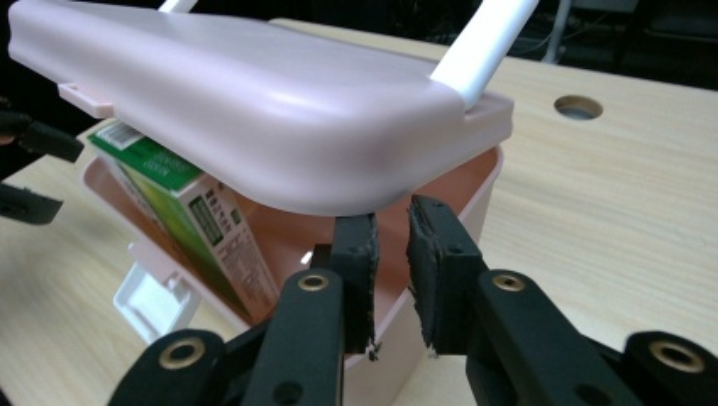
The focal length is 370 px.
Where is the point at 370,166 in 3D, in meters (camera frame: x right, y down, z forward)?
(0.003, -0.009, 0.088)

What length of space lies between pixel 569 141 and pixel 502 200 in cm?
11.5

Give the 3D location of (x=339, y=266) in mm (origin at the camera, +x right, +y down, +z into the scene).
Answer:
(-4, 13, 75)

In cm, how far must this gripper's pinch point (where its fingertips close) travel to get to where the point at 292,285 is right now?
4.9

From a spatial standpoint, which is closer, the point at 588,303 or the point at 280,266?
the point at 588,303

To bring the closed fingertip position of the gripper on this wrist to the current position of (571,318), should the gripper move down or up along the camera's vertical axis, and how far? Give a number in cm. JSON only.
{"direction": "down", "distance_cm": 7.5}

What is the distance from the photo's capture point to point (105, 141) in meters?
0.175

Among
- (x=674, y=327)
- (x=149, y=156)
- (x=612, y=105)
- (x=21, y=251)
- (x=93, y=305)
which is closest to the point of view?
(x=149, y=156)

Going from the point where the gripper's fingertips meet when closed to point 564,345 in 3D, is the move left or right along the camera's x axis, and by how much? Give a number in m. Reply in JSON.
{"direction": "right", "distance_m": 0.022}

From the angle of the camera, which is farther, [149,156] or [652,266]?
[652,266]

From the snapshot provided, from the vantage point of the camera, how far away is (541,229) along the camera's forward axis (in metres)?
0.309

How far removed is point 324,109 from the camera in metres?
0.083

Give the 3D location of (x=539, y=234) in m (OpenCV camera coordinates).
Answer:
(0.151, 0.027, 0.306)

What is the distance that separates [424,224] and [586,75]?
0.479 m

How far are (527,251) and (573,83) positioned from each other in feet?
0.879

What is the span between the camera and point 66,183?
425mm

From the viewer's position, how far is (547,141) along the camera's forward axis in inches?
14.99

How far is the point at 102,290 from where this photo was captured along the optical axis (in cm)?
31.7

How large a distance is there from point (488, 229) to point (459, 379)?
0.423ft

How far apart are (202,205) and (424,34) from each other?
77.56 inches

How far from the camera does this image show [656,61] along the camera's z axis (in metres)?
1.504

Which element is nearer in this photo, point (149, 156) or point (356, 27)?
point (149, 156)

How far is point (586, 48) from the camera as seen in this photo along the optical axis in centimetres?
165.5

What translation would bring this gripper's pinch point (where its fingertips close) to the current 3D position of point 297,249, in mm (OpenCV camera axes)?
(-62, 34, 206)

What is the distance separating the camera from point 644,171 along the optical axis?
33.9 centimetres

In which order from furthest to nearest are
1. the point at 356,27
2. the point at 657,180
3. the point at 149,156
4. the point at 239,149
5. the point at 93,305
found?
the point at 356,27, the point at 657,180, the point at 93,305, the point at 149,156, the point at 239,149

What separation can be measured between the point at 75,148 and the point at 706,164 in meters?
0.586
